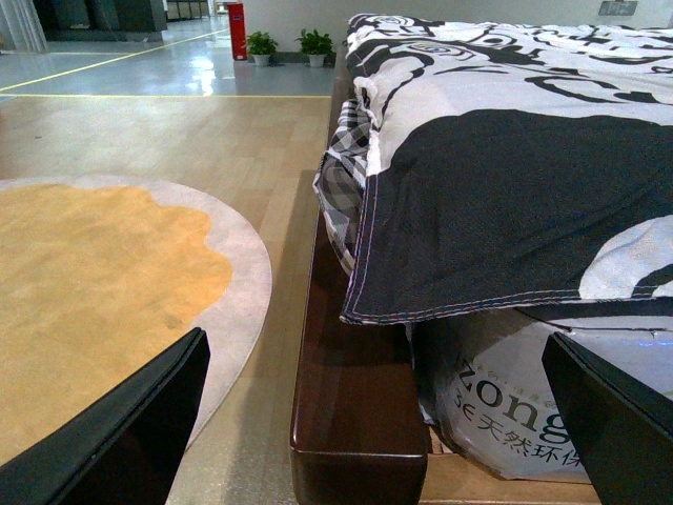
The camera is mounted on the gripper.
[INFO] the spot at [61, 319] camera depth: 79.6 cm
[INFO] direct distance the spot at [190, 378]–the spot at [399, 226]: 10.1 cm
[INFO] spatial distance the spot at [647, 285] to the spot at [61, 319]: 91.9 cm
[INFO] the spot at [141, 386] range from camera: 7.6 cm
[INFO] Euclidean distance the spot at [45, 306] to the spot at [594, 136]: 95.4 cm
